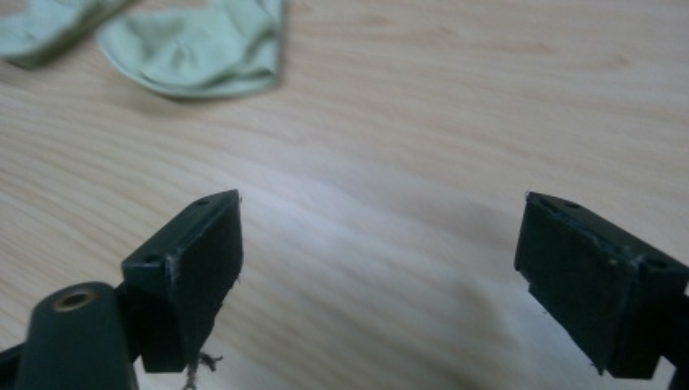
depth of the point at (x=405, y=153)

14.9 centimeters.

The point at (x=181, y=275) vs the pale cloth seen at (x=202, y=49): is the first one nearer the camera? (yes/no)

Yes.

The pale cloth seen at (x=202, y=49) to the point at (x=405, y=153), how far?

13.8 centimeters.

Estimate the camera's range to the point at (x=524, y=121).

15.1 centimeters.

Of the two, the point at (x=667, y=314) and the point at (x=364, y=108), which one is farther back?

The point at (x=364, y=108).

Is the point at (x=434, y=171) more than 30 centimeters from where the picture was taken? (yes/no)

No.

What's the camera's distance to the point at (x=88, y=280)?

13.4 centimeters.

